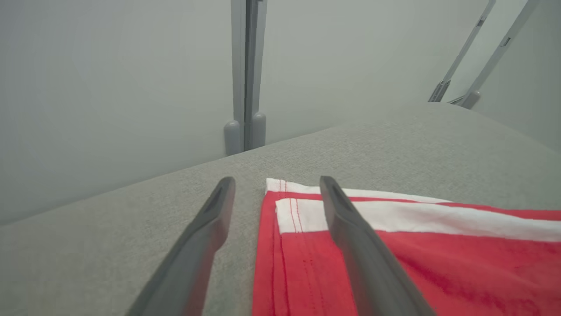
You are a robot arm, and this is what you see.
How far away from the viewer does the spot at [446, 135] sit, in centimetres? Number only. 31
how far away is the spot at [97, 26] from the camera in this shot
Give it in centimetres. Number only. 26
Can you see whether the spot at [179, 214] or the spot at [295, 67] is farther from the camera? spot at [295, 67]
